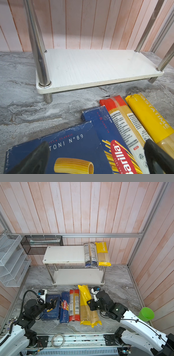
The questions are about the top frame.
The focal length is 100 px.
Operator: The rigatoni box at pixel (74, 147) — left of the gripper or not? Format: JSON
Robot: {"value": true}
Operator: Is the rigatoni box at pixel (74, 147) still farther away than 1.1 inches along the line the tool tip is pointing? Format: JSON
Robot: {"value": true}
